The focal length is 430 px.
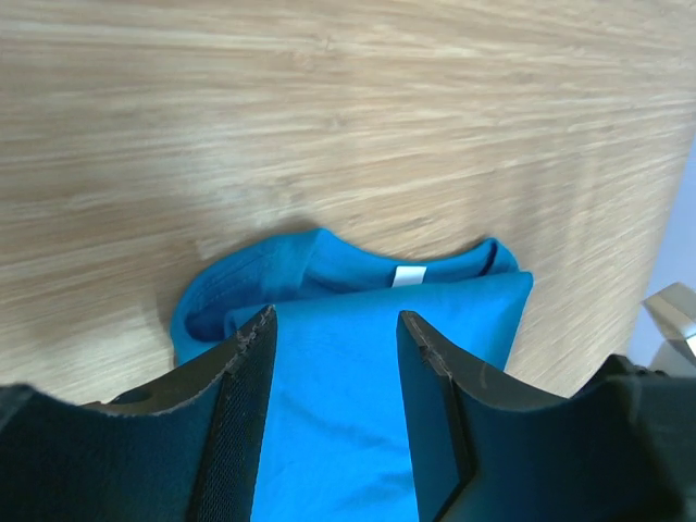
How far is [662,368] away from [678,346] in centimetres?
2.4

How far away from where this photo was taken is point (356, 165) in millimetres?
191

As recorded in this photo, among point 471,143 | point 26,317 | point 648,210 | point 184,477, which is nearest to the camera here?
point 184,477

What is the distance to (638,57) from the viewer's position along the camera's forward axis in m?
0.35

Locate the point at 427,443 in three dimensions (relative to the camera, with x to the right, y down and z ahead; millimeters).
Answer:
(18, 42, 99)

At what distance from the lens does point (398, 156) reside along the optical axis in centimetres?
20.6

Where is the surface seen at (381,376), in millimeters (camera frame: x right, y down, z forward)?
(17, 59, 221)

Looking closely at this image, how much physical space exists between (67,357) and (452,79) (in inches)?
8.03

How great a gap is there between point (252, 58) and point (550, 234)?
0.28 m

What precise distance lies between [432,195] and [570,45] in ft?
0.50

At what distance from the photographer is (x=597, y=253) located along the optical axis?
1.430ft

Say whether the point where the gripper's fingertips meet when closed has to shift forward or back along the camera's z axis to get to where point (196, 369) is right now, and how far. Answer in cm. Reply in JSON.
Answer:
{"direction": "back", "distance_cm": 5.9}

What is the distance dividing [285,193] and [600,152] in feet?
1.03

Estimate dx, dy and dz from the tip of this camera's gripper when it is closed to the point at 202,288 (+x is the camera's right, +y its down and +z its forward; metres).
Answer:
(-0.051, -0.009, 0.009)

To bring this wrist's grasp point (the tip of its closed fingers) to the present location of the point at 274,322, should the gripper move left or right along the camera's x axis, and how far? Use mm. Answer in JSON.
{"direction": "left", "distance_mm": 21}

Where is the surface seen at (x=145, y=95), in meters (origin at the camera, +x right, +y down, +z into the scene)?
(-0.062, -0.051, 0.128)

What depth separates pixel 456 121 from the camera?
0.23 metres

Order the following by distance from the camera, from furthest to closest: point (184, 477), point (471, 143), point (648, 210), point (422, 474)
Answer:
1. point (648, 210)
2. point (471, 143)
3. point (422, 474)
4. point (184, 477)

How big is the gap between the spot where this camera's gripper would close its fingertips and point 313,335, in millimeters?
39

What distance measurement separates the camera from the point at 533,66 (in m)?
0.26

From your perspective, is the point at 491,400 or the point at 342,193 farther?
the point at 342,193

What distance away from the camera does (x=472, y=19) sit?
0.688 ft

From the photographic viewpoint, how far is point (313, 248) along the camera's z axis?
0.18m

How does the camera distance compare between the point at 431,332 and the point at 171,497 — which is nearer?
the point at 171,497

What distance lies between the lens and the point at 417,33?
0.19 m

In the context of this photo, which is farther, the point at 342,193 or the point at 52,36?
the point at 342,193

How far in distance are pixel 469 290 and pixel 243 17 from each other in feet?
0.59
